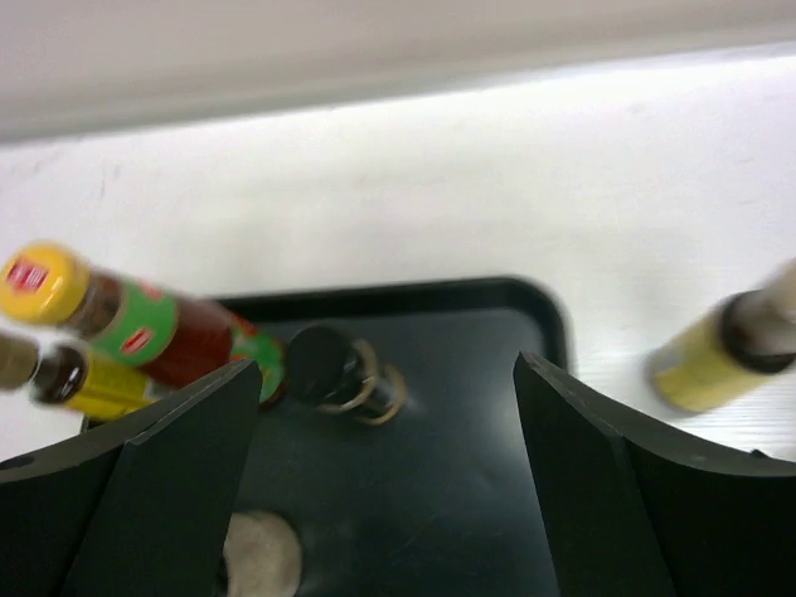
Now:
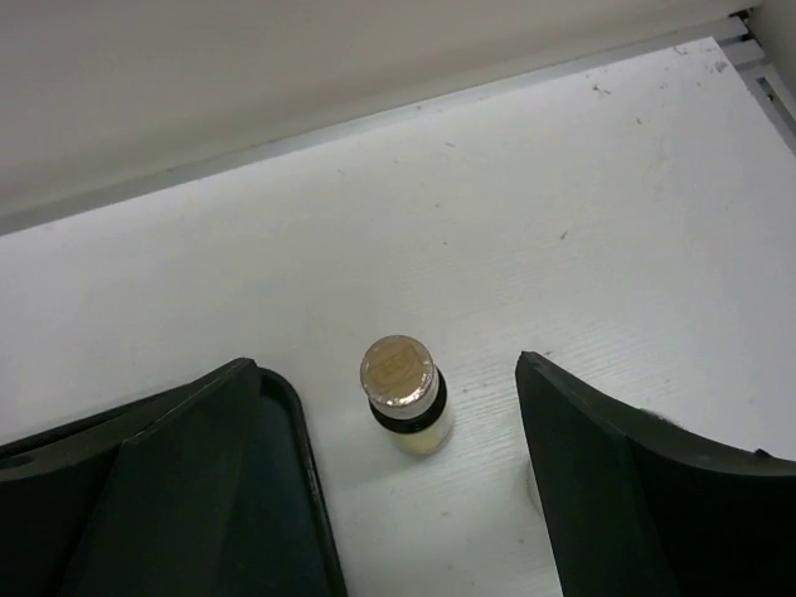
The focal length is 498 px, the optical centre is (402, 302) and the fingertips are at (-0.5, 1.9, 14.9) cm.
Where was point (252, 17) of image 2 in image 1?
out of view
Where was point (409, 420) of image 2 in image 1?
[770, 357]
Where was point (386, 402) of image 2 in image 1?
[795, 320]
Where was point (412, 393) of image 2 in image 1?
out of view
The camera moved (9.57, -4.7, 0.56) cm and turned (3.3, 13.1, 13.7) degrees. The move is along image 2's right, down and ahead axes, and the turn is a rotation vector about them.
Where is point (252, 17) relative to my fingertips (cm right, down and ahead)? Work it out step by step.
Match in image 1: out of view, so can't triangulate
Depth ≈ 30.8 cm
Right of the camera ≈ -9.4 cm
Down from the camera ≈ -18.0 cm
Offset = (right, down, depth) - fingertips = (-9.4, -18.0, 30.8) - (-0.5, 1.9, 14.9) = (-8.9, -19.9, 15.9) cm
Would closing now pinch that exact spot? no
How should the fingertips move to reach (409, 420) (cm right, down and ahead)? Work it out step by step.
Match in image 1: (770, 357)
Lens distortion: small
Without the rotation = (770, 357) rotated by (-3.3, -13.1, -13.7) degrees = (624, 312)
Disparity in x = 624 - 409 = 215 px
Pixels from centre = 624 - 402 = 222 px
Depth = (focal length × move right - pixels from centre × move ahead) / disparity = (498 × 9.57 - 222 × 0.56) / 215 = (4765.86 - 124.32) / 215 = 4641.54 / 215 = 21.6 cm
Right of the camera = (x - centre x) × depth / focal length = (409 - 402) × 21.6 / 498 = 0.3 cm
Down from the camera = (y - centre y) × depth / focal length = (420 - 302) × 21.6 / 498 = 5.1 cm
Offset = (right, down, depth) - fingertips = (0.3, 5.1, 21.6) - (-0.5, 1.9, 14.9) = (0.8, 3.2, 6.7) cm
Would closing now pinch that exact spot? no
